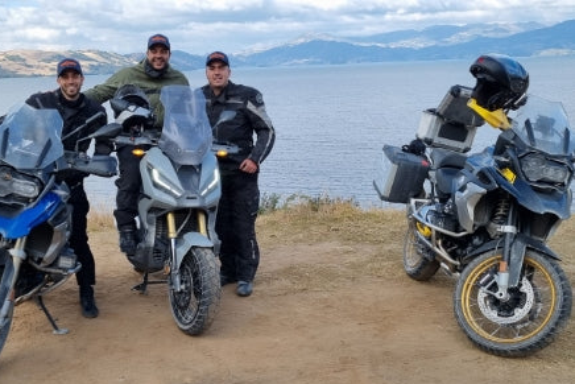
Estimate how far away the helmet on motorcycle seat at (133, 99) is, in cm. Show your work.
Opposite edges: (110, 103), (146, 97)
Physical span ≈ 30.8 cm
Apparent span = √((146 - 110)² + (103 - 97)²) = 36 px
Focal length ≈ 700 px
Depth = focal length · physical span / apparent span = 700 · 30.8 / 36 = 598.9 cm
